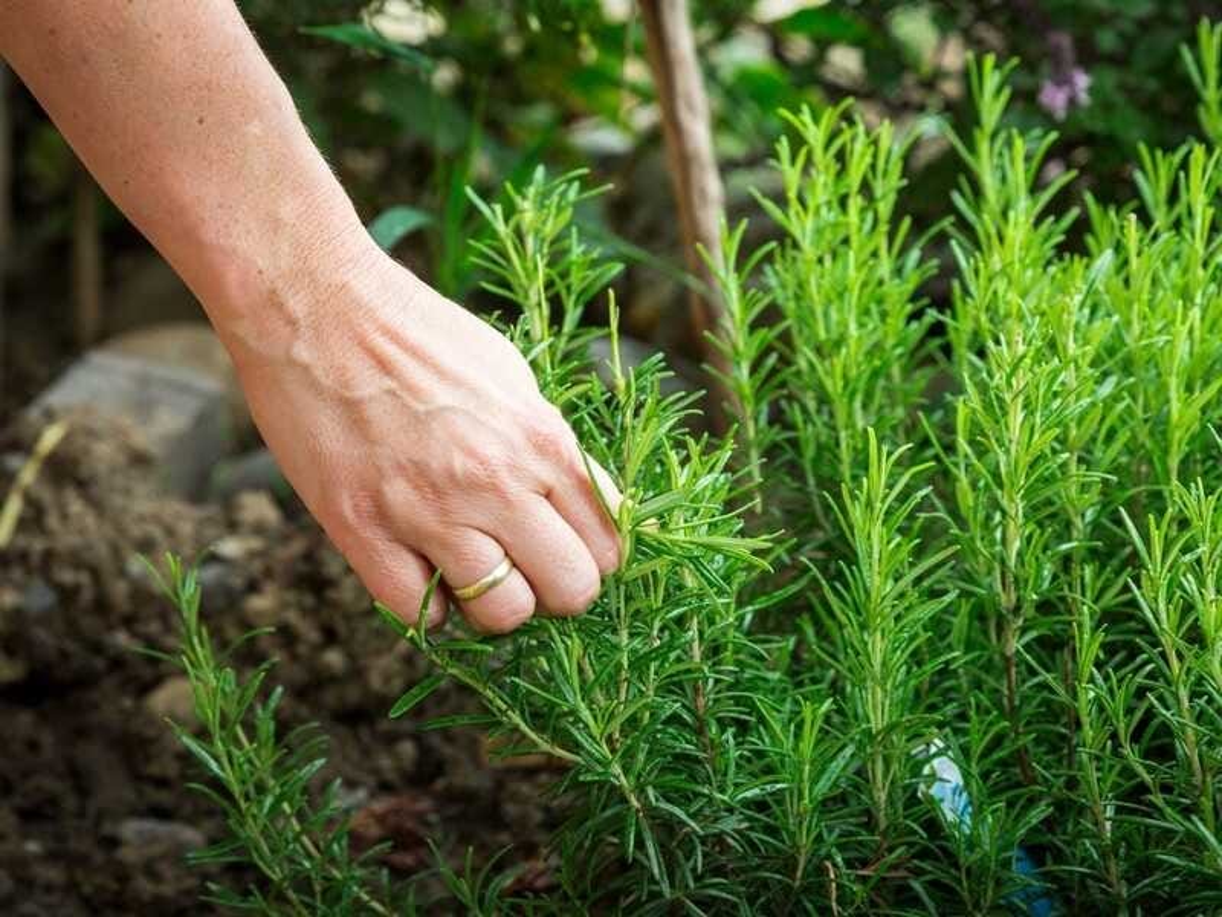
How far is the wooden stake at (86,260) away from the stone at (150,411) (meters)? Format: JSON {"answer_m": 0.46}
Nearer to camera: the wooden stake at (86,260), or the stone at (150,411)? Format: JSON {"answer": "stone"}
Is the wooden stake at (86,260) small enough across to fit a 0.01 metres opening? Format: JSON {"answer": false}
